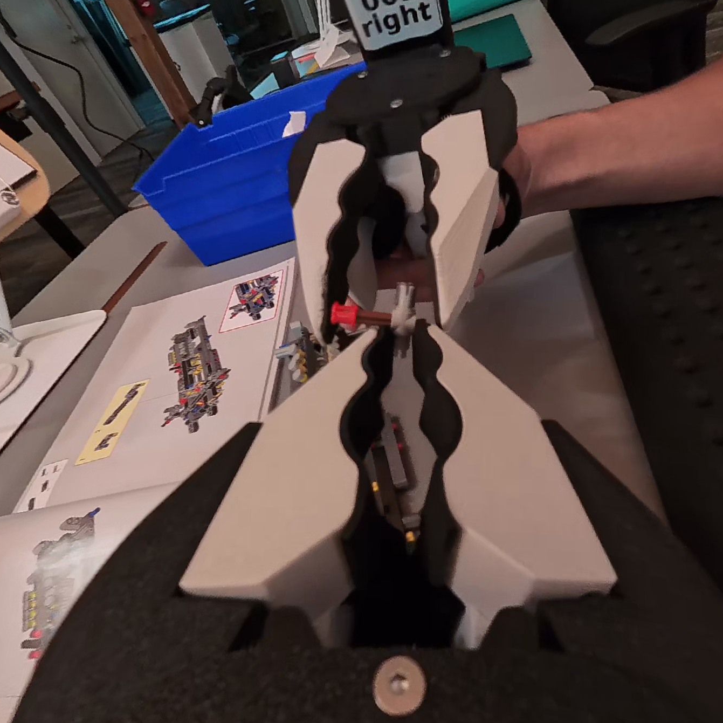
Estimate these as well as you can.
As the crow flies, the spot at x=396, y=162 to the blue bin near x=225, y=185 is 30.2 centimeters.
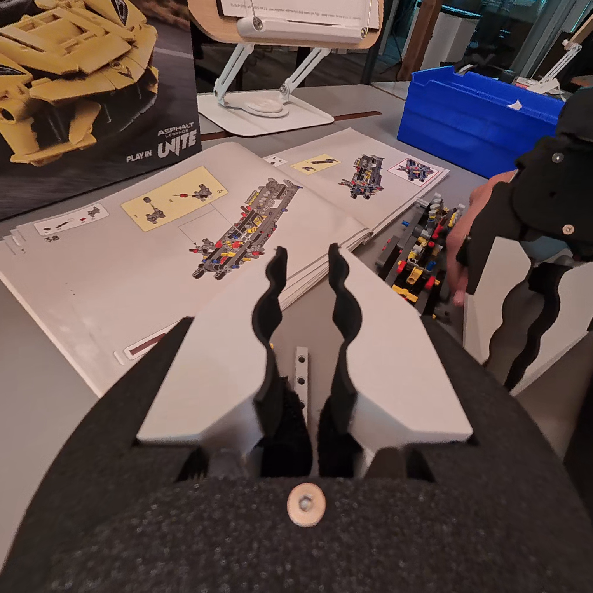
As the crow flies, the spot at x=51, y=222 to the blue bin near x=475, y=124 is 55.9 centimeters.
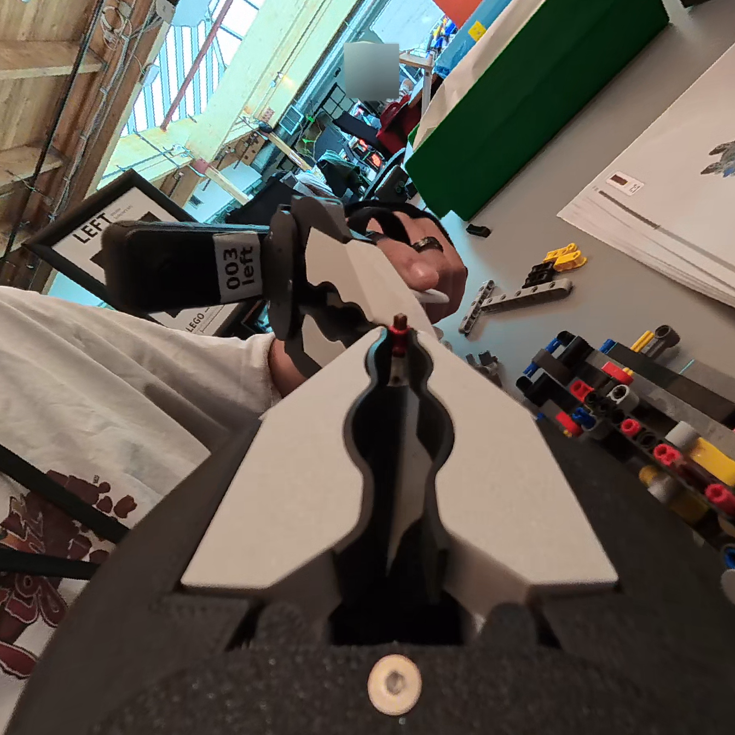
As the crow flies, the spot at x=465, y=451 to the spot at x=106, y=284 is 21.8 centimeters.
